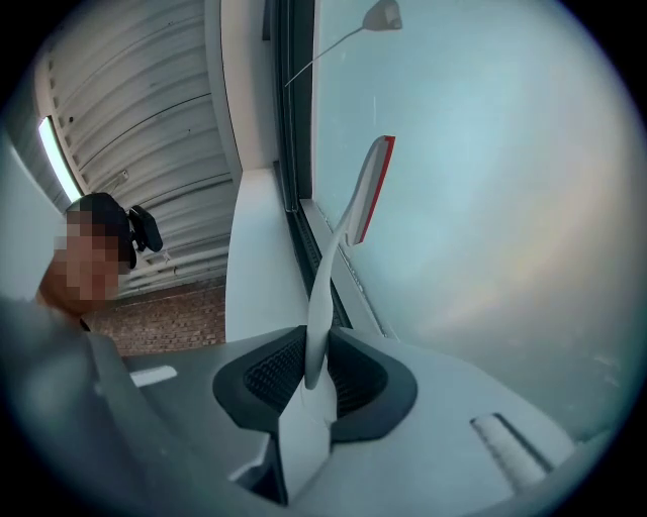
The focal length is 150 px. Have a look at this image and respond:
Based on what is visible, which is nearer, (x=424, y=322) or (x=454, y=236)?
(x=454, y=236)

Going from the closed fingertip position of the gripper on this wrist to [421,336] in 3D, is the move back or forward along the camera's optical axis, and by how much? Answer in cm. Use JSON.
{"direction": "forward", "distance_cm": 7.3}

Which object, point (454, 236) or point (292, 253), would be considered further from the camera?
point (292, 253)

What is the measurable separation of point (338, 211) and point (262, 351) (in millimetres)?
365

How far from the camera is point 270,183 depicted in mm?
874

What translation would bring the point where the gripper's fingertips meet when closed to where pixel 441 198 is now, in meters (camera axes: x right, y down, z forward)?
(0.122, -0.106, 0.014)

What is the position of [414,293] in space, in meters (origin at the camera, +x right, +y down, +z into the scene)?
(0.126, 0.054, 0.184)

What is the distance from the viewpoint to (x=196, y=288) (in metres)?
1.499

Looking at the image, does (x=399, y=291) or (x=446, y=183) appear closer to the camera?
(x=446, y=183)

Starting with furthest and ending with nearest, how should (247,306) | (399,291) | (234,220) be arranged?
(234,220), (247,306), (399,291)

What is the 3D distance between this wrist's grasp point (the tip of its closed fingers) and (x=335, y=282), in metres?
0.256

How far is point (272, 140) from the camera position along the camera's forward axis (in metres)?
0.948

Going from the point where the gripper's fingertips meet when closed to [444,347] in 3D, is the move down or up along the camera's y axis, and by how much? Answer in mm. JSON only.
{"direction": "down", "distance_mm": 62}

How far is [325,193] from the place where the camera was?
17.74 inches

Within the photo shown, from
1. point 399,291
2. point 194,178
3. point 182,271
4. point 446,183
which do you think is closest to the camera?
point 446,183

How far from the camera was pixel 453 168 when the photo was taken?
0.323 ft

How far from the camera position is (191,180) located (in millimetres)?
1078

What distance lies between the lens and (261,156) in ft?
3.278

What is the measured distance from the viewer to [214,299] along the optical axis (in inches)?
56.86

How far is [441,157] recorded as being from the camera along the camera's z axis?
4.16 inches

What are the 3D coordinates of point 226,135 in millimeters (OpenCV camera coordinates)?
(-711, -884, 871)

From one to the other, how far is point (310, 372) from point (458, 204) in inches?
7.12

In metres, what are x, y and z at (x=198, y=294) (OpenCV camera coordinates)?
(-1.418, 0.476, 1.457)

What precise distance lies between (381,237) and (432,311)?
130mm

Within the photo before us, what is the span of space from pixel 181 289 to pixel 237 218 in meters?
1.677

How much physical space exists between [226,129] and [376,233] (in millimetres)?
1323

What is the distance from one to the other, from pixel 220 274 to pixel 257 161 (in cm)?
128.9
